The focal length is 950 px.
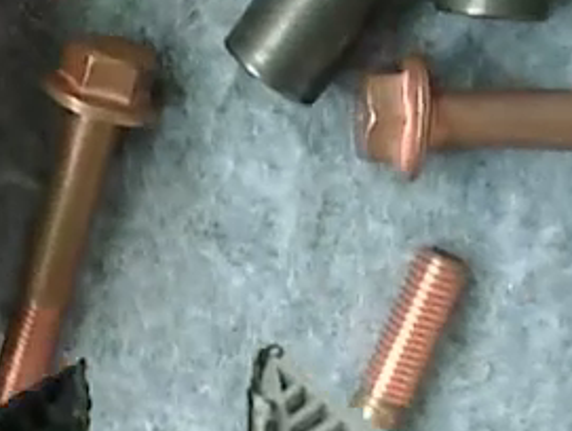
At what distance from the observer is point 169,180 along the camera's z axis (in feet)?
0.559

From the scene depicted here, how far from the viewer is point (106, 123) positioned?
0.155 metres

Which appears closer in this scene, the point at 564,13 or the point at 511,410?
the point at 564,13

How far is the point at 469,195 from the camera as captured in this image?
0.562 ft

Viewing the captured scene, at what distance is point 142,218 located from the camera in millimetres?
172

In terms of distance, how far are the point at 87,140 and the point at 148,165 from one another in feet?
0.055

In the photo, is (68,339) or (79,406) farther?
(68,339)

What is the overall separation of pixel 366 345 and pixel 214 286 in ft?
0.098

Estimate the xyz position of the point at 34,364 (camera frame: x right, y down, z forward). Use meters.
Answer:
(-0.047, 0.028, 0.173)

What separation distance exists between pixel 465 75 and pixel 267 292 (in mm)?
51

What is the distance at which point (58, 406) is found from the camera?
117 mm

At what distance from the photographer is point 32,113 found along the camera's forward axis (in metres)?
0.167

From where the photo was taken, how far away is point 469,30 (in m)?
0.163

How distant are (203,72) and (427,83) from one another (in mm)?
37

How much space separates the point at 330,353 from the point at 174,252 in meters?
0.035

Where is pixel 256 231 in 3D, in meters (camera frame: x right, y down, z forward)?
(-0.005, 0.003, 0.173)

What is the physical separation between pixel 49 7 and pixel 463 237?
0.083m

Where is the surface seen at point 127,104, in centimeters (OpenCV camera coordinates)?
(-2.5, -1.8, 15.1)

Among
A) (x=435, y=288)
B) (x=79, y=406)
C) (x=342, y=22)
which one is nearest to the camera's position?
(x=79, y=406)

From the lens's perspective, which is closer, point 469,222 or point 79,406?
point 79,406

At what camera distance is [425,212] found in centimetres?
17.2

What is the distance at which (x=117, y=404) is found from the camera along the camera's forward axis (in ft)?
0.601

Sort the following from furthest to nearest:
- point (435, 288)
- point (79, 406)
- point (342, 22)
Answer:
point (435, 288), point (342, 22), point (79, 406)
